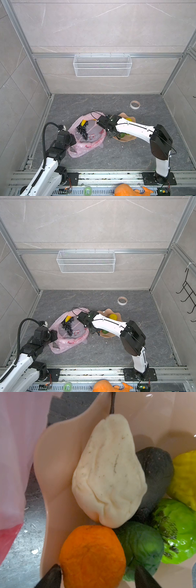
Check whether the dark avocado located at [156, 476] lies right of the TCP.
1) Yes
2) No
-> 1
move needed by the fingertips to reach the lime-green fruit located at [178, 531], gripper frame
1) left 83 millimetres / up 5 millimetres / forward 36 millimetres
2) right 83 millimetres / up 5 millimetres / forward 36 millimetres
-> 2
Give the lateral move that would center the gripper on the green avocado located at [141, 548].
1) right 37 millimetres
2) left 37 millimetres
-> 1
